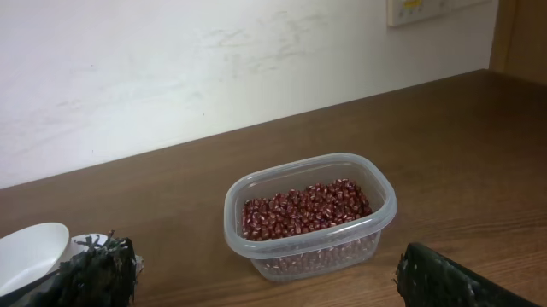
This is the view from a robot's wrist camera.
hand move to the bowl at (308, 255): 1.3 inches to the right / 4.5 inches down / 4.5 inches forward.
